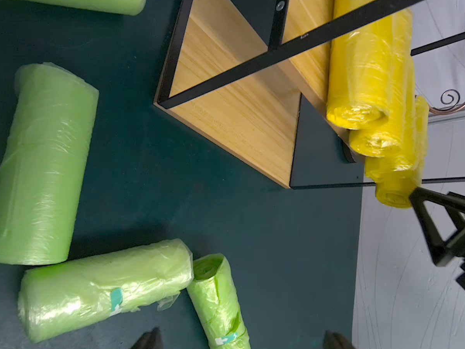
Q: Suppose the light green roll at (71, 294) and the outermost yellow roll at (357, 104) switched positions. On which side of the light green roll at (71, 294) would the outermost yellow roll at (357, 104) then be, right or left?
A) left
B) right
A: A
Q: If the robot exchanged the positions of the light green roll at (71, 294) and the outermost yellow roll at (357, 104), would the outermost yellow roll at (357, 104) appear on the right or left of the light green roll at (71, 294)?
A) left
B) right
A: A
